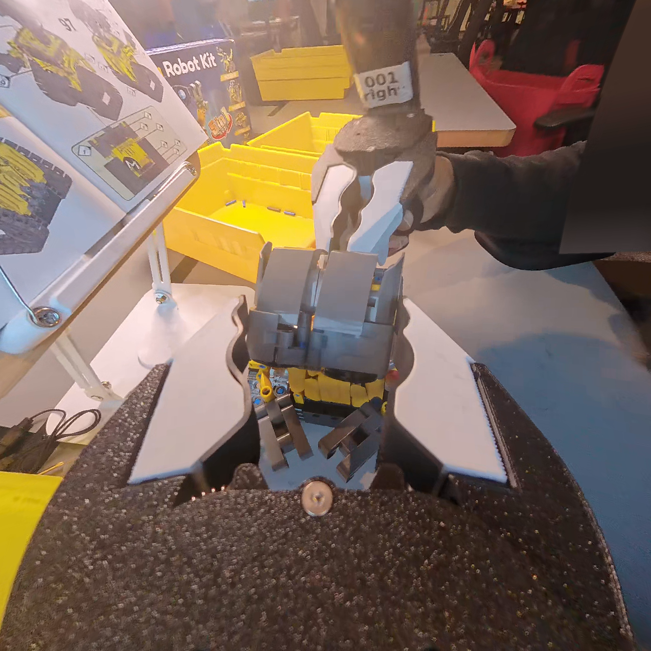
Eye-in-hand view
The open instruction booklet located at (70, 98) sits 7.2 in from the camera.
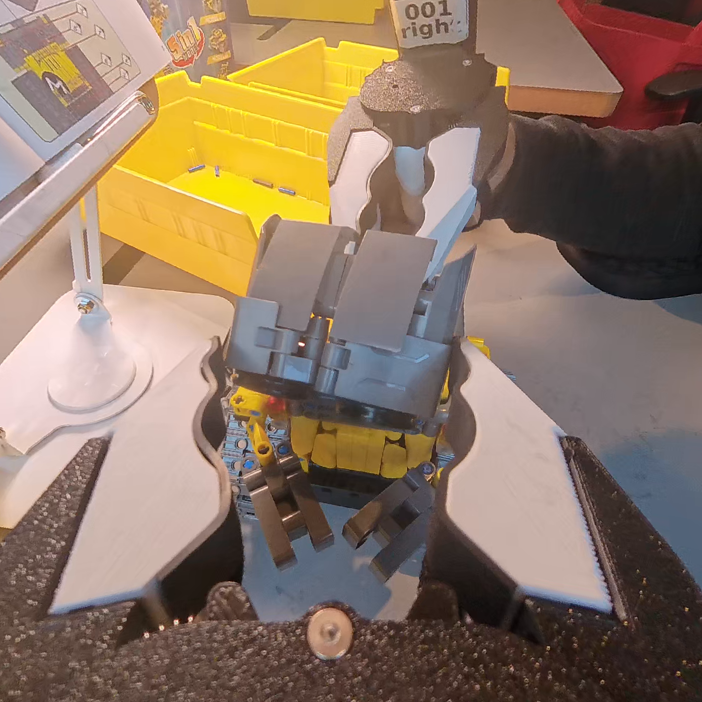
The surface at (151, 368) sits 12.4 in from the camera.
